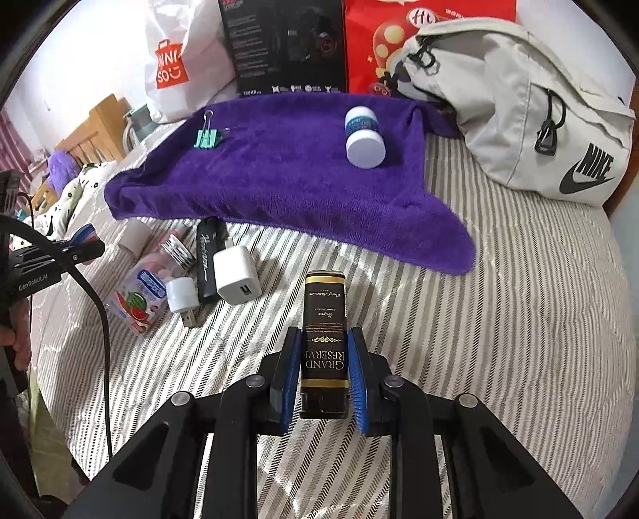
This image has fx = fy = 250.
How many cm is the white charger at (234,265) from the camera along each axis? The axes are x forward, y left, z up; give signed x, y, z. 15.0, 5.8, 0.3
